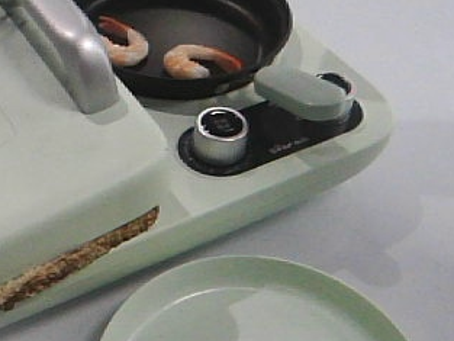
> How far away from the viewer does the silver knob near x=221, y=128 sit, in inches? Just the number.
17.0
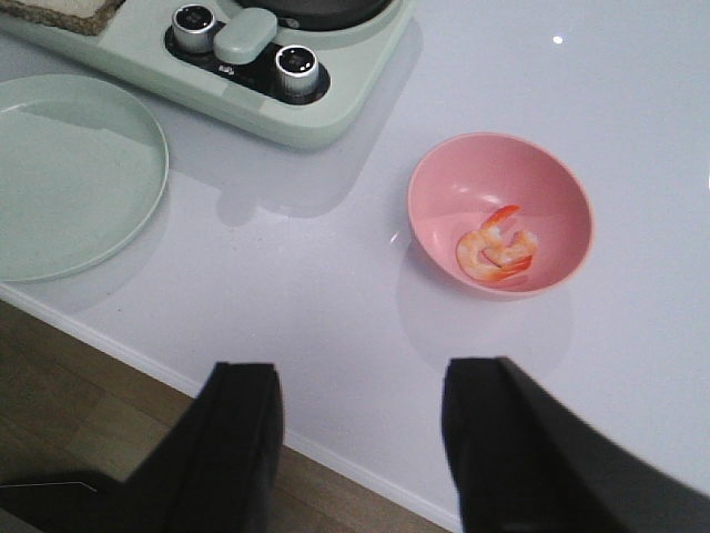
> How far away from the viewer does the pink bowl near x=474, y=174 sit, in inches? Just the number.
17.0
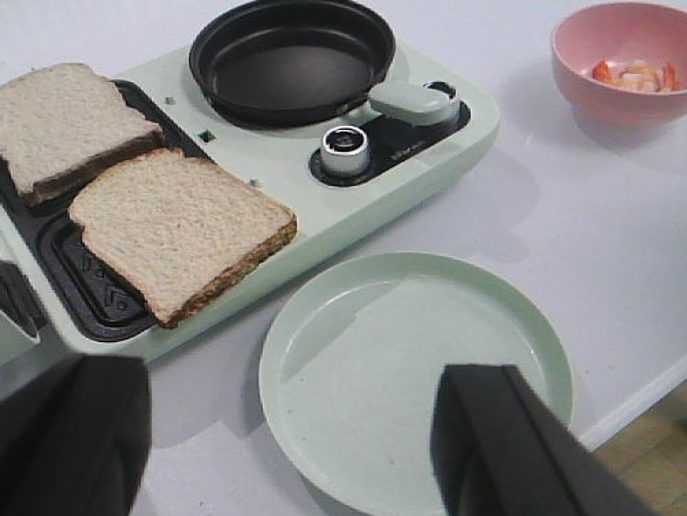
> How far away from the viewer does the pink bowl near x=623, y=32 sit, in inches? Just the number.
23.1
